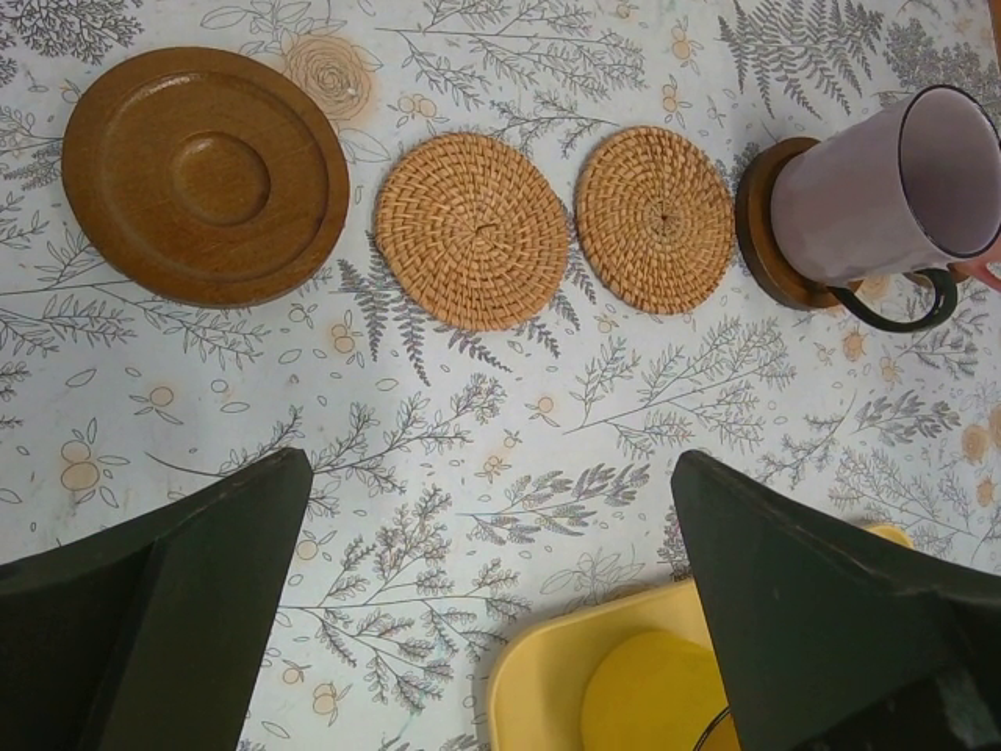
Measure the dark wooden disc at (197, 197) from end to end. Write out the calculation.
True span ≈ 10.8 cm
Endpoints: (164, 296), (244, 57)
Span in pixels = √((244 − 164)² + (296 − 57)²) = 252 px
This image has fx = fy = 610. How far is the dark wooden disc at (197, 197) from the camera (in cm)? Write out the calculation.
Distance from the camera = focal length × true span ÷ span in pixels = 610 × 10.8 ÷ 252 = 26.1 cm
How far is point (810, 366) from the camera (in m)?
0.390
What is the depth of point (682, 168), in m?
0.351
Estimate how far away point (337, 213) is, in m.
0.271
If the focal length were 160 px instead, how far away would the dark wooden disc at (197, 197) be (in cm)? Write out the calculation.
Distance from the camera = focal length × true span ÷ span in pixels = 160 × 10.8 ÷ 252 = 6.9 cm
